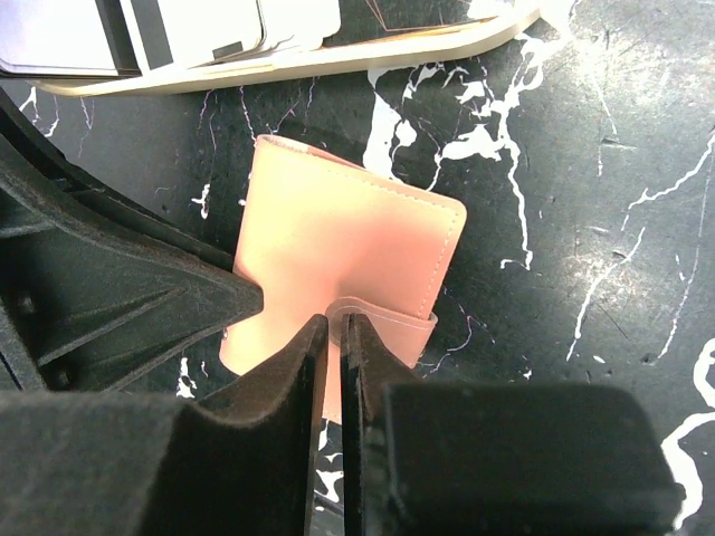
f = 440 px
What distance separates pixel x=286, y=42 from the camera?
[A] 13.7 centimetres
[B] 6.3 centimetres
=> [A]
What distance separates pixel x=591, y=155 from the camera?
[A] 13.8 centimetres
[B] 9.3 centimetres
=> [A]
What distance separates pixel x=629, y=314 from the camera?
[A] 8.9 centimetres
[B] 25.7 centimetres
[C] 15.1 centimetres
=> [C]
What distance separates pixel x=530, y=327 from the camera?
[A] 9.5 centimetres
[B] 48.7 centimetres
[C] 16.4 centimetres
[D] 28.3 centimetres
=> [C]
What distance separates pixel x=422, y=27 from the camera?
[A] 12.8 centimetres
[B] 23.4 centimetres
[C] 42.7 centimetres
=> [A]
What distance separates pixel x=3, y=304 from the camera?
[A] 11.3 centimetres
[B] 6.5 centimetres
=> [A]
